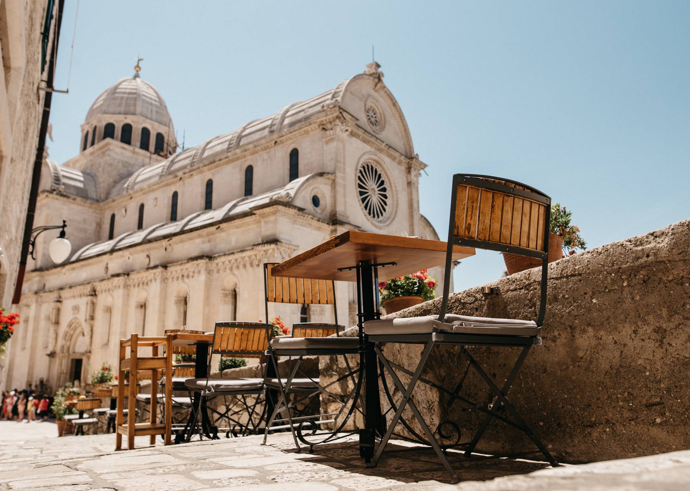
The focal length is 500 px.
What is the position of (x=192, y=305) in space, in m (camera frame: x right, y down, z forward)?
(-6.13, 2.40, 19.97)

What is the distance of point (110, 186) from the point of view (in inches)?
1345

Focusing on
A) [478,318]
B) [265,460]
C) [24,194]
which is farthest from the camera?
[24,194]

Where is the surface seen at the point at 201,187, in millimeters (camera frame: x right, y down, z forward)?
(-7648, -3094, 26422)

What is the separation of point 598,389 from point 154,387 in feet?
13.5

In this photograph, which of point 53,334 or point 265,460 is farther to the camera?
point 53,334

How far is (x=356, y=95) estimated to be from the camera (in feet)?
75.3

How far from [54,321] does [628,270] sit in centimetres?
3134

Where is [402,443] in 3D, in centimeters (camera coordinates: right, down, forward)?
(39, 134, 335)

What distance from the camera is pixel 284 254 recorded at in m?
17.7

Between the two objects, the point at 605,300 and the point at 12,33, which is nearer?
the point at 605,300

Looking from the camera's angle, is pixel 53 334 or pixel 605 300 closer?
pixel 605 300

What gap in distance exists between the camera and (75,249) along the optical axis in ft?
103

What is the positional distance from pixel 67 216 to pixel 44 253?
282 cm

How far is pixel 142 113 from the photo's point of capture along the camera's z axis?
36688 mm

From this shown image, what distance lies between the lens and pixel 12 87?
5.45 m

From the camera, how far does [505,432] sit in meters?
2.71

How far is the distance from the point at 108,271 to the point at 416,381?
1042 inches

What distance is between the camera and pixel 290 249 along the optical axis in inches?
703

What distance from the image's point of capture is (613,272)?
229 centimetres

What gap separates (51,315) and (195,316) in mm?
13514

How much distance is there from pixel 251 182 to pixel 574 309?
22.7 m

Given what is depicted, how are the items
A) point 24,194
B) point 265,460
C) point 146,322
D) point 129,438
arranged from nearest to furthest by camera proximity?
point 265,460
point 129,438
point 24,194
point 146,322
